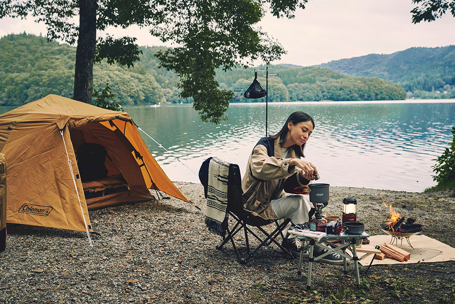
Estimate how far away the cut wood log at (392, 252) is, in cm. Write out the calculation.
Edges: (380, 246), (409, 259)
Real span ≈ 32.7 cm
Span in pixels = √((409 - 380)² + (259 - 246)²) = 32 px
Focal length ≈ 360 px
Depth = focal length · real span / span in pixels = 360 · 32.7 / 32 = 367.9 cm
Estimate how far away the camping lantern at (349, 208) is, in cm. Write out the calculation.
Edges: (349, 196), (349, 222)
Real span ≈ 23.2 cm
Span in pixels = 222 - 196 = 26 px
Depth = focal length · real span / span in pixels = 360 · 23.2 / 26 = 321.2 cm
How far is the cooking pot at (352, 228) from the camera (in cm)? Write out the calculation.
Edges: (343, 225), (364, 224)
Real span ≈ 17.3 cm
Span in pixels = √((364 - 343)² + (225 - 224)²) = 21 px
Depth = focal length · real span / span in pixels = 360 · 17.3 / 21 = 296.6 cm
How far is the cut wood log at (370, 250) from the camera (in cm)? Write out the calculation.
Edges: (356, 248), (380, 251)
Real span ≈ 24.3 cm
Span in pixels = √((380 - 356)² + (251 - 248)²) = 24 px
Depth = focal length · real span / span in pixels = 360 · 24.3 / 24 = 364.5 cm
